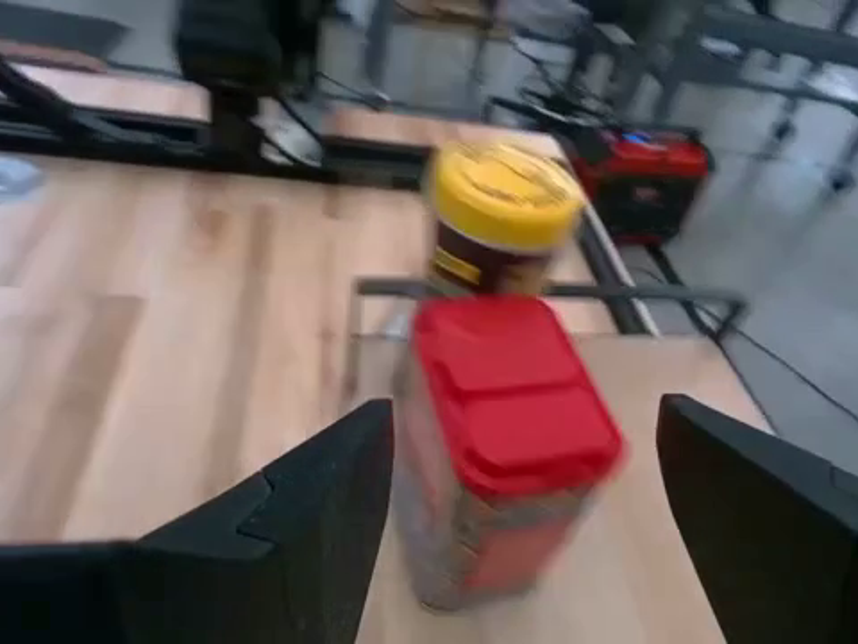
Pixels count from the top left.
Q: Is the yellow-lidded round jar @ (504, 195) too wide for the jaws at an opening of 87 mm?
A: no
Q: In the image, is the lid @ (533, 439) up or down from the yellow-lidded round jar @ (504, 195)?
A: down
